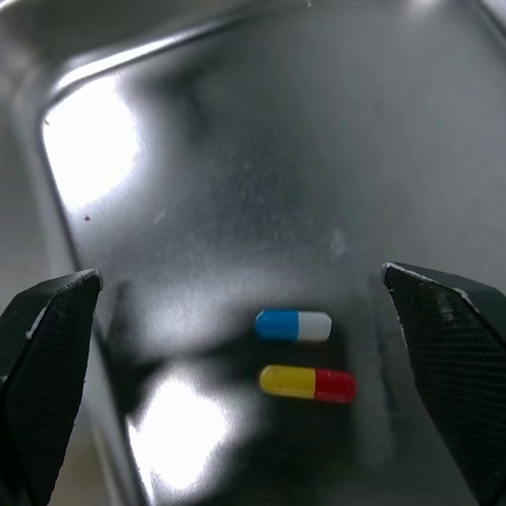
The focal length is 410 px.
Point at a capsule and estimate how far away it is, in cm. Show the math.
Location: (328, 385)
Opposite edges: (259, 377), (356, 389)
Span in the image = √((356 - 259)² + (389 - 377)²) = 98 px
Actual span ≈ 2.5 cm
Distance = focal length · actual span / span in the image = 410 · 2.5 / 98 = 10.5 cm
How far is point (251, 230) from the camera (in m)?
0.122
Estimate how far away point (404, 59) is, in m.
0.138
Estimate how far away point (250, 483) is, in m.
0.101
